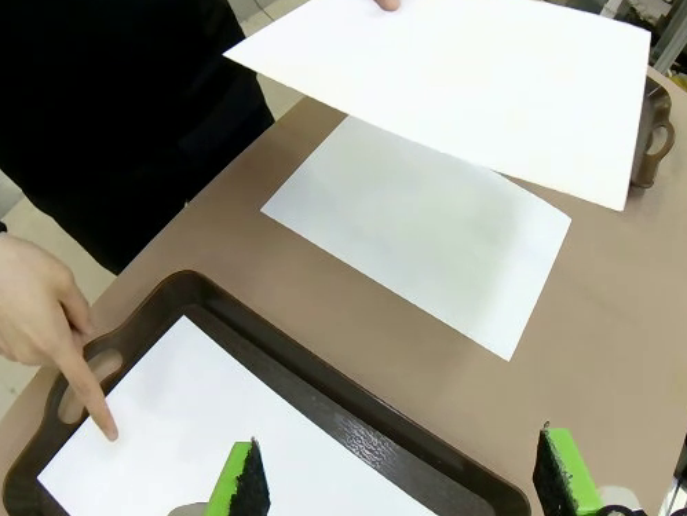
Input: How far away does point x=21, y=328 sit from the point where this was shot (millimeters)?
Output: 298 mm
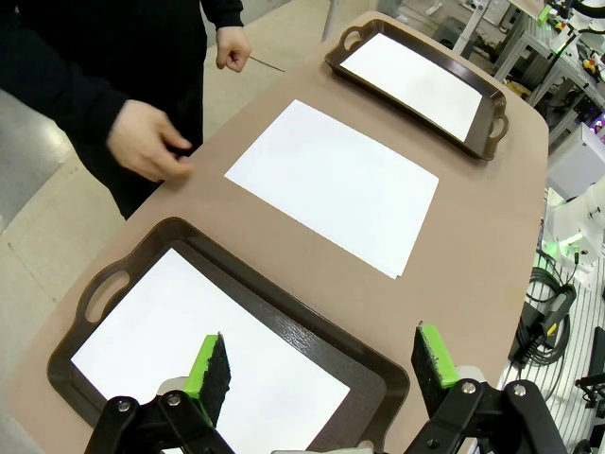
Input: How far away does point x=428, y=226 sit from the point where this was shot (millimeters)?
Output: 525 mm
